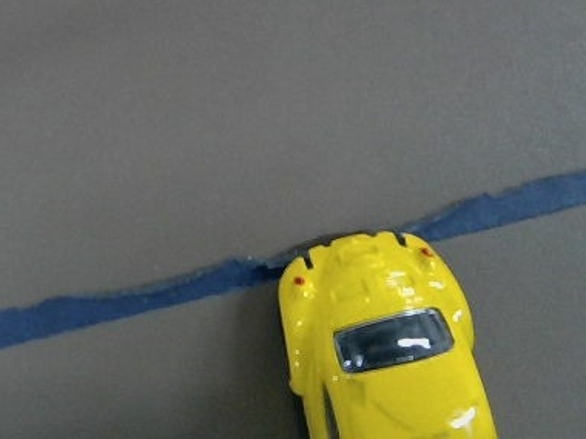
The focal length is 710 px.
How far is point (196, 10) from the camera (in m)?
0.189
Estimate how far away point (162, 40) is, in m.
0.189
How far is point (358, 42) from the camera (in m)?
0.192
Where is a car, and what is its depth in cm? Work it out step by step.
Pixel: (384, 379)
Opposite edges: (304, 410), (479, 372)
Apparent size = sqrt((479 - 304)^2 + (410 - 372)^2) = 179 px
Actual size ≈ 4.2 cm
Depth = focal length * actual size / apparent size = 710 * 4.2 / 179 = 16.7 cm
